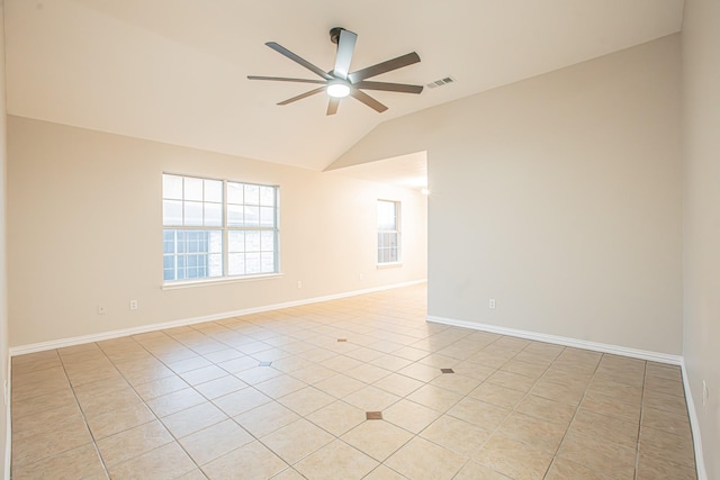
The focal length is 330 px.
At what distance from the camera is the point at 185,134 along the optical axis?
4.47 m

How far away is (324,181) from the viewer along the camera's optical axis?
6543 mm

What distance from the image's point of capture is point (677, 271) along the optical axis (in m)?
3.12

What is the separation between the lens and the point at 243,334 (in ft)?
14.2

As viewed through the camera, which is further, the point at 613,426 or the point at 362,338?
the point at 362,338

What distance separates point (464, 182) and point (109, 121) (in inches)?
175

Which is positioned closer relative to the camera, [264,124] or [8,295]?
[8,295]

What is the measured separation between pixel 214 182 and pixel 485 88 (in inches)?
162

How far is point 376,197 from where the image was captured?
764 centimetres

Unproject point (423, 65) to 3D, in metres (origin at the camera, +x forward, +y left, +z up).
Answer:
(3.64, -0.70, 1.91)

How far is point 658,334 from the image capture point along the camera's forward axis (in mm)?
3223

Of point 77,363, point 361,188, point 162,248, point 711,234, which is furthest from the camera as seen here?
point 361,188

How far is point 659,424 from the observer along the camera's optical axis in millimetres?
2182

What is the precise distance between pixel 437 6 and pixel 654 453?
11.2 ft

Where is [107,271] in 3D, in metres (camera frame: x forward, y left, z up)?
(4.11, 3.12, -0.39)

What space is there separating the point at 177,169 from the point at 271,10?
2.79 metres

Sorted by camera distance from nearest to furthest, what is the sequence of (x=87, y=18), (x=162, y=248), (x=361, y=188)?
(x=87, y=18) < (x=162, y=248) < (x=361, y=188)

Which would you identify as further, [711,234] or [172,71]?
[172,71]

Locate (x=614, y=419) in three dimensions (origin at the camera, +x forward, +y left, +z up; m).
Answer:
(2.24, -1.72, -1.21)

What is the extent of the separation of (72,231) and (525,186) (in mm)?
5364

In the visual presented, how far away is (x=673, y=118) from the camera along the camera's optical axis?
312 cm

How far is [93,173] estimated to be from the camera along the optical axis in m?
4.00

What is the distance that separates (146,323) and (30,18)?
3.36m
